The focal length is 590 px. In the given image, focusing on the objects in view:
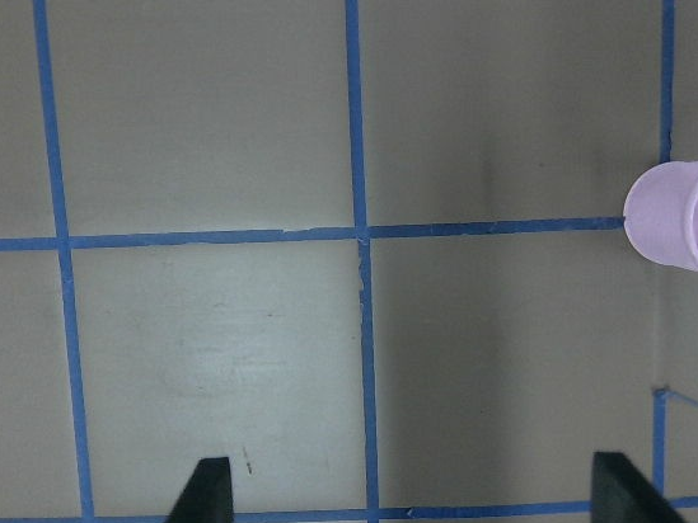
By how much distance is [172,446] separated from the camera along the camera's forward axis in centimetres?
50.0

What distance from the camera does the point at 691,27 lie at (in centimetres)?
45.0

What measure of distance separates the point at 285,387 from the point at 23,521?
0.26 meters

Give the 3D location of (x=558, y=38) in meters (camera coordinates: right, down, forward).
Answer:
(0.163, -0.174, 0.453)

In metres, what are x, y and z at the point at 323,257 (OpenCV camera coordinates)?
(-0.021, -0.004, 0.477)

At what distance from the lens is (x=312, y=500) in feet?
1.65

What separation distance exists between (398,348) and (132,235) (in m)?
0.23

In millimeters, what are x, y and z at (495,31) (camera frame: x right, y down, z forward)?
(113, -179, 454)

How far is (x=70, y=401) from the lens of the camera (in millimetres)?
496

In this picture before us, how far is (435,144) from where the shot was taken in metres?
0.47

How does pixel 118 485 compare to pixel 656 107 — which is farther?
pixel 118 485

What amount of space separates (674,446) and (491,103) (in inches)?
12.81

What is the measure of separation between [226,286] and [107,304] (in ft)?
0.32

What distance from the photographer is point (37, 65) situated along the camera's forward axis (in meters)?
0.46

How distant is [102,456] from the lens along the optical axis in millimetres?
502

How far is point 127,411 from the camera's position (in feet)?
1.63

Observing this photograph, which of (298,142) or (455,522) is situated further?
(455,522)

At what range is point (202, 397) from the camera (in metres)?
0.49

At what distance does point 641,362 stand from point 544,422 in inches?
3.68

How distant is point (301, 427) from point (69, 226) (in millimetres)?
250

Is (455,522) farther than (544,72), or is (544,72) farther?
(455,522)
